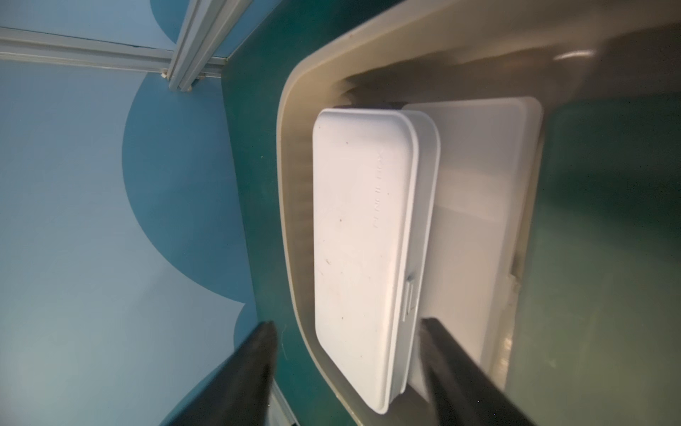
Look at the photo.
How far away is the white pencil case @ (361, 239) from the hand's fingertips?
~6.5 centimeters
